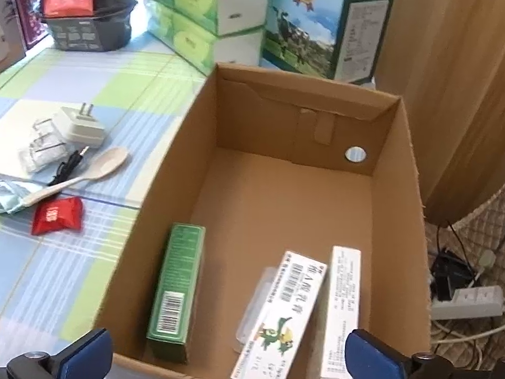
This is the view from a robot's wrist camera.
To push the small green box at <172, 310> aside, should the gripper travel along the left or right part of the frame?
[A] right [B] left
B
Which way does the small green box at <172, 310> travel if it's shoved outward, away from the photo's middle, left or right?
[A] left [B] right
A
